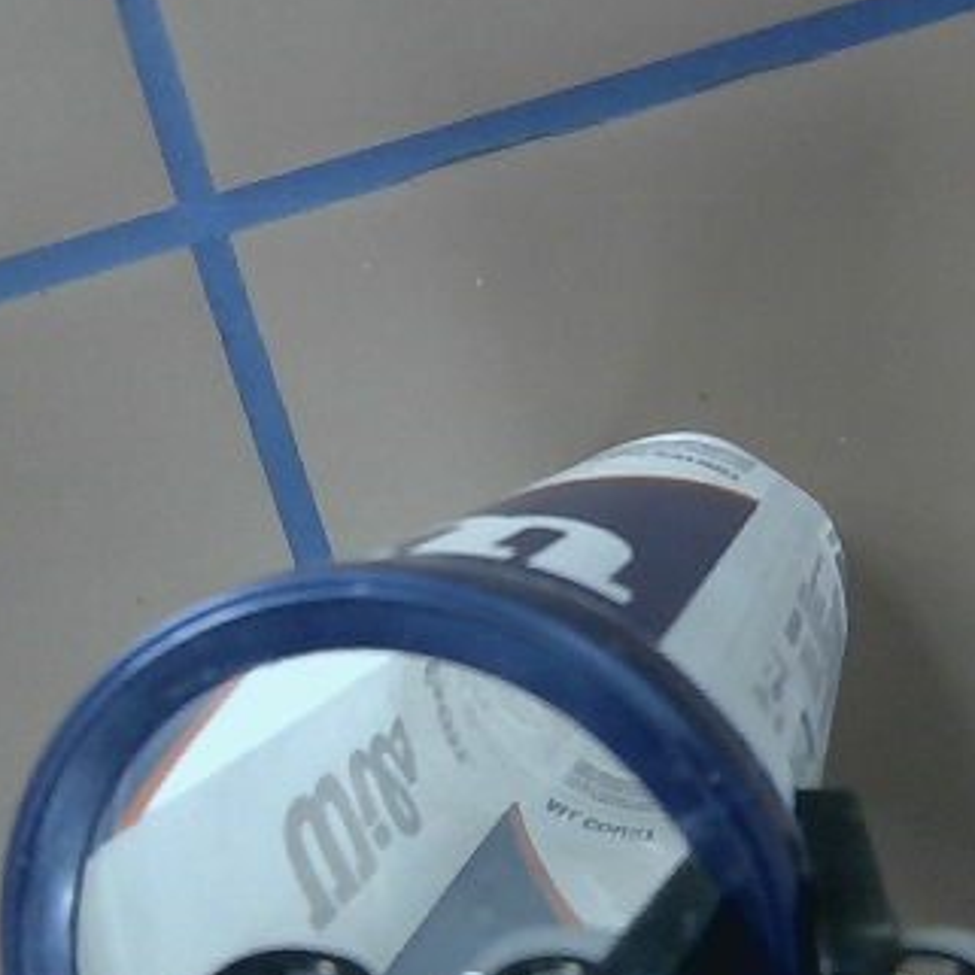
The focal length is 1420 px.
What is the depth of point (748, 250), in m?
0.337
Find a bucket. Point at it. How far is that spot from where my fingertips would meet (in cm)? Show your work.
Where the fingertips would meet: pixel (773, 874), depth: about 15.9 cm
Bucket: pixel (435, 760), depth: about 19.5 cm
Forward = object depth - fingertip depth = 19.5 - 15.9 = 3.6 cm
Right of the fingertips: about -4.4 cm
Down from the fingertips: about -0.7 cm
Straight-line distance = sqrt(forward^2 + right^2 + down^2) = sqrt(3.6^2 + (-4.4)^2 + (-0.7)^2) = 5.7 cm
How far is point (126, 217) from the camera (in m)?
0.342
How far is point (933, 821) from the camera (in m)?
0.354
